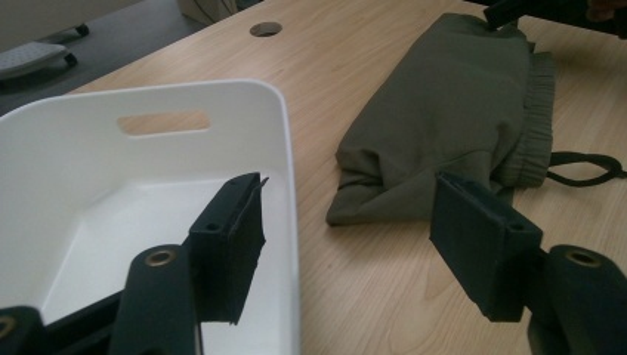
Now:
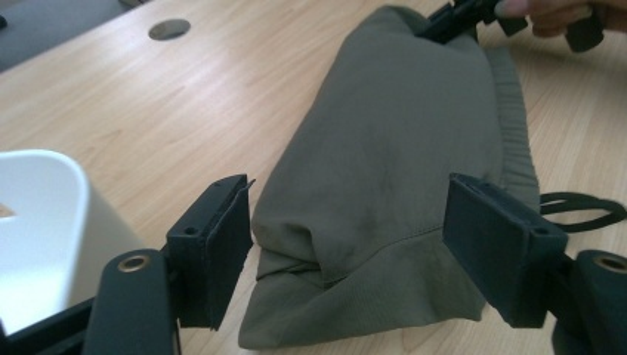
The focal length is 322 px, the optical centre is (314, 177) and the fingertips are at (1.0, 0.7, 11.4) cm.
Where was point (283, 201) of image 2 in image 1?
[360, 141]
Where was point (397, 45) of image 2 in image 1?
[456, 42]
